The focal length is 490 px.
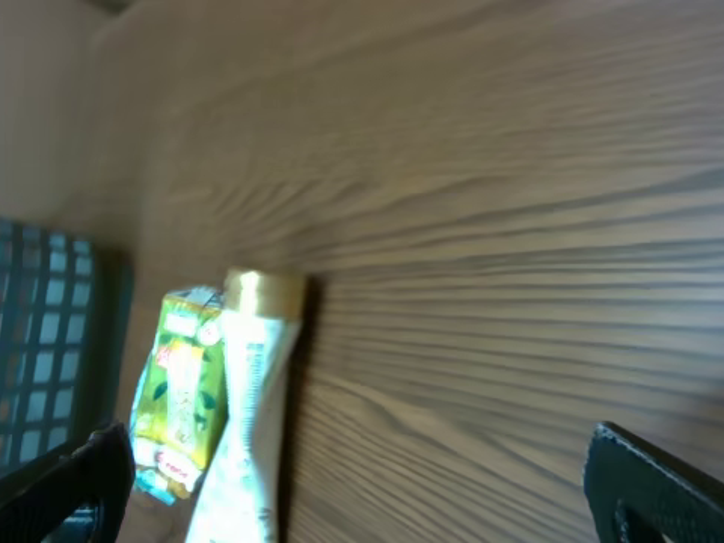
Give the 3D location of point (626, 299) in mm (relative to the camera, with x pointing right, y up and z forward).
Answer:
(102, -11, 190)

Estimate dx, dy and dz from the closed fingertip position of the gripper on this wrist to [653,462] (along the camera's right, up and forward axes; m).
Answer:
(0.046, 0.005, -0.020)

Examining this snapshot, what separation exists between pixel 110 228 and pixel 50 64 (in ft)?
1.136

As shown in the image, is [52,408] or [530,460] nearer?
[530,460]

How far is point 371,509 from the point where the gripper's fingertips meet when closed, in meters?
0.190

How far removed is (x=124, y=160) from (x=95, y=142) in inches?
4.96

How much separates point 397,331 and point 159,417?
0.194 metres

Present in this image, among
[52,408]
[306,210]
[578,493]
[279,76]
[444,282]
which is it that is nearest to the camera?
[578,493]

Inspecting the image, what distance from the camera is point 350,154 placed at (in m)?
0.308

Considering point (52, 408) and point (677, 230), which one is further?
point (52, 408)

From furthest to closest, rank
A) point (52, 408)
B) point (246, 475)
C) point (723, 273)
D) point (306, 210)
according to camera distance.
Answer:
1. point (52, 408)
2. point (306, 210)
3. point (246, 475)
4. point (723, 273)

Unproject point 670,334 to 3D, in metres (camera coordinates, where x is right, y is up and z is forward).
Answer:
(0.112, -0.023, 0.179)

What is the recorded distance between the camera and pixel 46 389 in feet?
1.462

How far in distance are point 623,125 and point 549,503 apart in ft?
0.513

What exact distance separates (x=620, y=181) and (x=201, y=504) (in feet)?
0.976

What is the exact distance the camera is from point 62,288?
1.483ft

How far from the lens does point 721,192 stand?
17.3 centimetres

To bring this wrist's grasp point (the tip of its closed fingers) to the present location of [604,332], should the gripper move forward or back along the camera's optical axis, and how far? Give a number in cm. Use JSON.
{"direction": "forward", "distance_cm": 9.9}

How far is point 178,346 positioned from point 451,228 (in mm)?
197

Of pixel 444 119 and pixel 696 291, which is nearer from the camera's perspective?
pixel 696 291

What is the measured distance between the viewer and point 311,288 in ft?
1.039

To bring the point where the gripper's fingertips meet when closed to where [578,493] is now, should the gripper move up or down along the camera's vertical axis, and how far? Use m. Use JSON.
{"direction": "down", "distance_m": 0.053}

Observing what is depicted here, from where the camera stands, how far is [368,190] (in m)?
0.292

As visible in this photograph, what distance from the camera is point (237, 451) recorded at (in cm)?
27.4

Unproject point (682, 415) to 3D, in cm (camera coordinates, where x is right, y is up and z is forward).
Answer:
(11.3, -5.1, 17.3)

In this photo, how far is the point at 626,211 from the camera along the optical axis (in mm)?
194

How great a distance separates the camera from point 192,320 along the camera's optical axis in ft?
1.057
